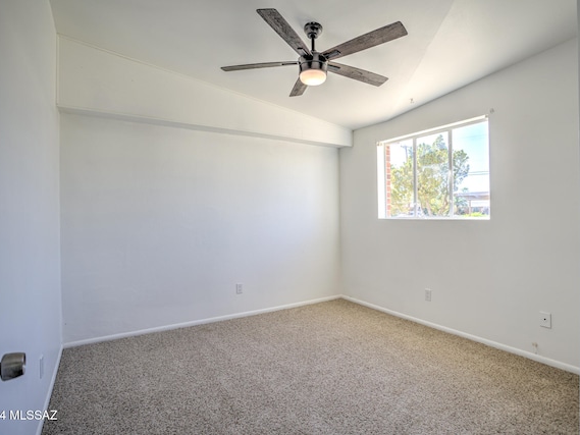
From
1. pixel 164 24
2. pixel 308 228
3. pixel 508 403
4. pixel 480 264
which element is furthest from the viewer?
pixel 308 228

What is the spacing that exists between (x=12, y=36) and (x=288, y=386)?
2.57 m

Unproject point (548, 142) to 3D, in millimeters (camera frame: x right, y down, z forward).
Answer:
(2059, -600, 2529)

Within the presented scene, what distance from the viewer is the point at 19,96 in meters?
1.59

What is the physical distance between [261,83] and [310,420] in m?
3.00

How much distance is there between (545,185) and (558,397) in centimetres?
154

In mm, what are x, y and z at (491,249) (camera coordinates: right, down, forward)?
(1868, 292, 2950)

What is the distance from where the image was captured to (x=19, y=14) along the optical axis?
63.6 inches

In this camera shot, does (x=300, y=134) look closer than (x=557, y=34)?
No

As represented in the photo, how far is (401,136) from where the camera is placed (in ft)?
12.7

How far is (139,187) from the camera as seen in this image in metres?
3.46

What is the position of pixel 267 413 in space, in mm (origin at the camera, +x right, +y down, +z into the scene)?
(-141, 1233, 2030)

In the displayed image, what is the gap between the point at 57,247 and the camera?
2.89m

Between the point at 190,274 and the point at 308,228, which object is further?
the point at 308,228

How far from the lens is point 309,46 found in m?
2.57

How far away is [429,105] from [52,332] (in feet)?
13.3

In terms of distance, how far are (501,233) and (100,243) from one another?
3841 millimetres

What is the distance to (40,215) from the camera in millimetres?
2082

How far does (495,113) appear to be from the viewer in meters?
2.88

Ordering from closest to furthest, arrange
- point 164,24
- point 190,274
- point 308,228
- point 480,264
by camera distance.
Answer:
point 164,24 → point 480,264 → point 190,274 → point 308,228

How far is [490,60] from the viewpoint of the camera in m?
2.66

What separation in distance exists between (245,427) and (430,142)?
3.29 metres
